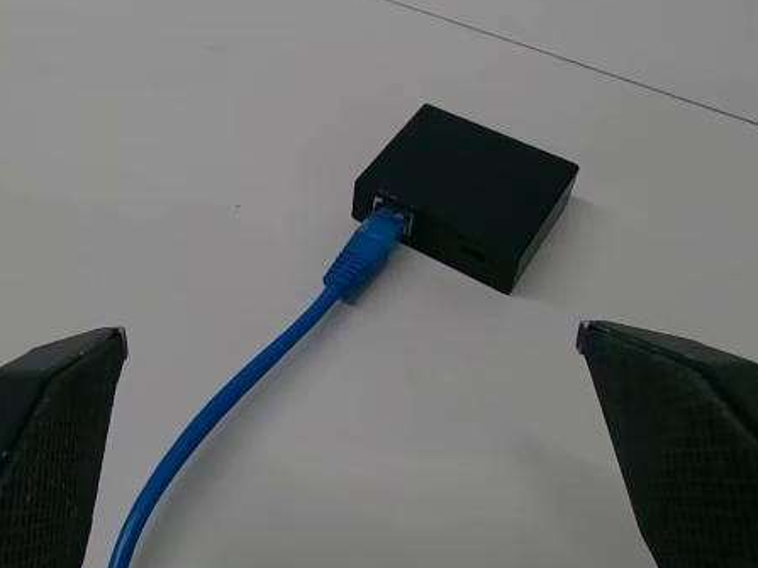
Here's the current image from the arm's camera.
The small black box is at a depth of 7 inches.
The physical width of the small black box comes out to 2 inches.
